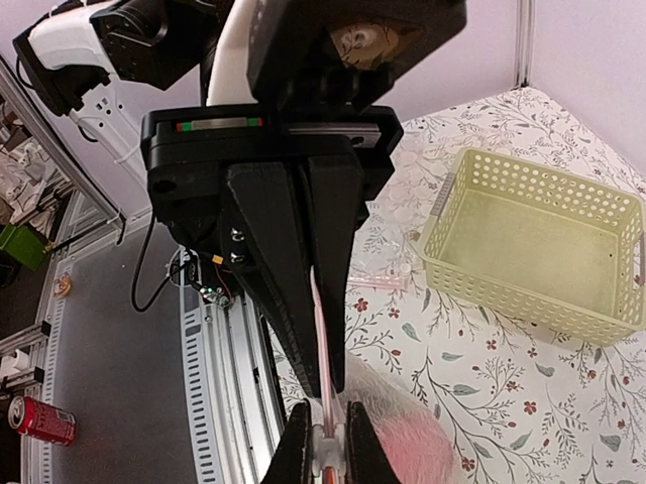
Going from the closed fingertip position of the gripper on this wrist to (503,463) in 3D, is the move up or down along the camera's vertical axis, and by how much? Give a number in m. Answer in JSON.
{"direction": "down", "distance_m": 0.192}

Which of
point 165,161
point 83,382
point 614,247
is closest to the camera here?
point 165,161

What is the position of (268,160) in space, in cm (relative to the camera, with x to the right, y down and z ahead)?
(-1.7, -2.5, 10.6)

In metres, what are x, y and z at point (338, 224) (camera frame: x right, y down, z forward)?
(0.005, -0.005, 0.109)

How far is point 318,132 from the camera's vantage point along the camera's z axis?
120mm

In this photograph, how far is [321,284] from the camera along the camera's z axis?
0.106m

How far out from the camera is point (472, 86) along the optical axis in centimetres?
70.0

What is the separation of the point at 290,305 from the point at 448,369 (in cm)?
34.0

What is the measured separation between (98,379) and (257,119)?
59.0 centimetres

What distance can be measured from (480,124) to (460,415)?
0.536m

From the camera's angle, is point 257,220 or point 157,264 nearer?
point 257,220

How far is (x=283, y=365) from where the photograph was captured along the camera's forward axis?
0.427 metres

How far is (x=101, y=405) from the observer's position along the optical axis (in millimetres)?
443

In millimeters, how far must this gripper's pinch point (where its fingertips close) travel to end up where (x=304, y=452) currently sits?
27

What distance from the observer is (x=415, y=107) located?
70.9 cm

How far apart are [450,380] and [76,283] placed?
0.763 metres

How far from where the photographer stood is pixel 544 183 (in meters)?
0.426

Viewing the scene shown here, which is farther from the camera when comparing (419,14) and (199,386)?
(199,386)

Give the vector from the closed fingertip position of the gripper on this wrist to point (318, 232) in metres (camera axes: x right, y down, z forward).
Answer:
(-0.003, -0.055, 0.014)

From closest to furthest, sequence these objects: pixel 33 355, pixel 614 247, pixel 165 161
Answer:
pixel 165 161, pixel 614 247, pixel 33 355

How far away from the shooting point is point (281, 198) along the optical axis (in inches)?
4.04

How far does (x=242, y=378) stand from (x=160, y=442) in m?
0.161

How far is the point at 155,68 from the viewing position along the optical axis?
164 millimetres

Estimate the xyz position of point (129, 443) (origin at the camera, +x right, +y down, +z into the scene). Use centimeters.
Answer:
(-29.1, 30.4, 39.7)

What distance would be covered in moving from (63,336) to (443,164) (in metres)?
0.820

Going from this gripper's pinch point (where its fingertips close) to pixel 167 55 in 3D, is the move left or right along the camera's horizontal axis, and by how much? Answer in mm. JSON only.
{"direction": "left", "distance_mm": 91}

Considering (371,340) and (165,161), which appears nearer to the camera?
(165,161)
